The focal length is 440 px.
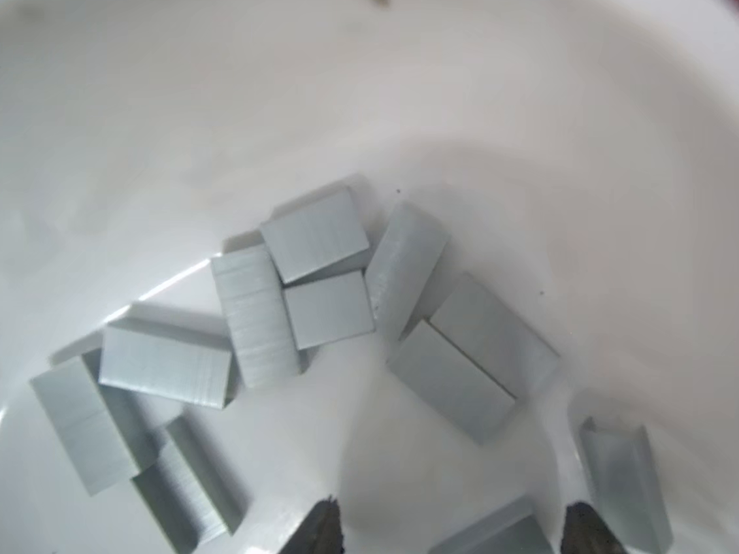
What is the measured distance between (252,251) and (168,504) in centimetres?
5.7

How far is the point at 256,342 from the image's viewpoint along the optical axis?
0.325 ft

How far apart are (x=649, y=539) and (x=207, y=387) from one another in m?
0.099

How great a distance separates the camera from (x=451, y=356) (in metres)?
0.093

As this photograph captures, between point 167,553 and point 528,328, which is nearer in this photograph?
point 528,328

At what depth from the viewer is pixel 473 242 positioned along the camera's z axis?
0.295 ft

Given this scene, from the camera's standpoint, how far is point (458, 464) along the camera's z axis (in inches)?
3.88

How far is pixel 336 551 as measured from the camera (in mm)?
93

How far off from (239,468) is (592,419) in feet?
0.261

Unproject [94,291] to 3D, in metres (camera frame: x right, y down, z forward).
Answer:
(-0.057, 0.003, 0.106)

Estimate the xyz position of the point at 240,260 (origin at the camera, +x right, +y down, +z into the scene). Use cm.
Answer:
(-2.6, -0.3, 9.8)

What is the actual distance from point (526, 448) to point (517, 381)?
0.58 inches

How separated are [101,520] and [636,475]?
0.119 meters

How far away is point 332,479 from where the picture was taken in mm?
104

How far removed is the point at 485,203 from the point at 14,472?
4.63 inches

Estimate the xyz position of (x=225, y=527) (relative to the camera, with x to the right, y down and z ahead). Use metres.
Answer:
(-0.031, 0.053, 0.109)

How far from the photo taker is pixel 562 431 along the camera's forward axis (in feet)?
0.301

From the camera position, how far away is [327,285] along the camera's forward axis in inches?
3.74

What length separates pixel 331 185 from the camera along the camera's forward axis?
95 mm
